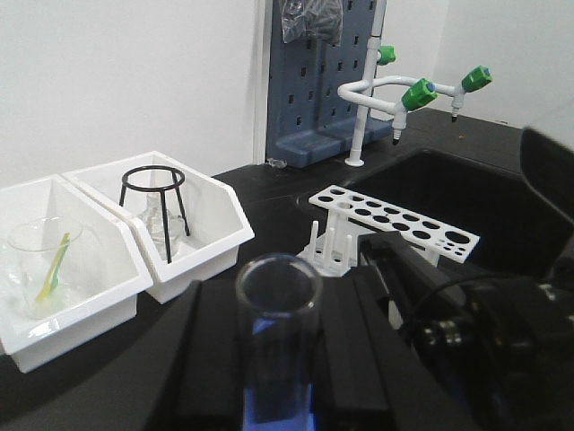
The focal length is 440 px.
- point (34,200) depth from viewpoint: 606 mm
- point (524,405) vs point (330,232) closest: Point (524,405)
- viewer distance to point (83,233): 562 mm
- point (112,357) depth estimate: 483 mm
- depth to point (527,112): 1433 mm
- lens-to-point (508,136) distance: 1345 mm
